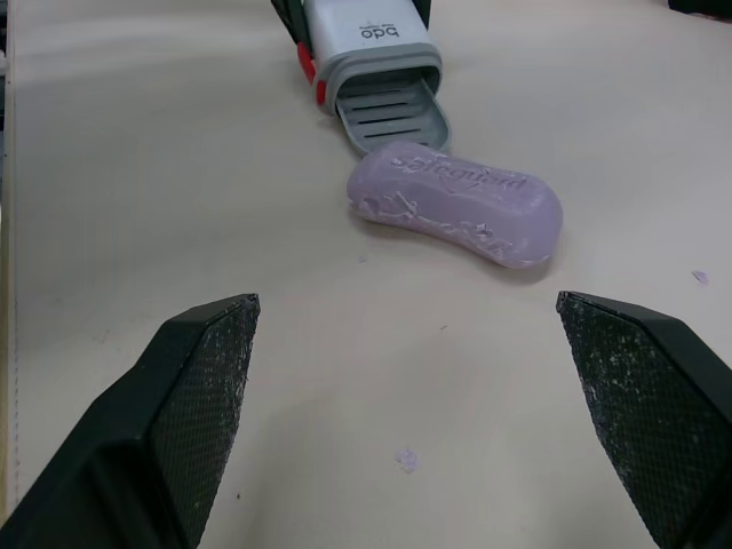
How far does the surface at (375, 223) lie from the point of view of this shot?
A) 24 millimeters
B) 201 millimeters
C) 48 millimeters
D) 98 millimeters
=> B
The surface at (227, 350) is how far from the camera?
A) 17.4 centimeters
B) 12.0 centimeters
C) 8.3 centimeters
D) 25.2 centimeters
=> C
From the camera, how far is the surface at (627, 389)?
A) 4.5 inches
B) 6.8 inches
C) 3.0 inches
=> C
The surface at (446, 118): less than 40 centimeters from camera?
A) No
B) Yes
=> B
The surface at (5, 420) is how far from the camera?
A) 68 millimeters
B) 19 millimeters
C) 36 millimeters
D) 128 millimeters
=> D
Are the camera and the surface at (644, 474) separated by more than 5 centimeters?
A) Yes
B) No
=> A
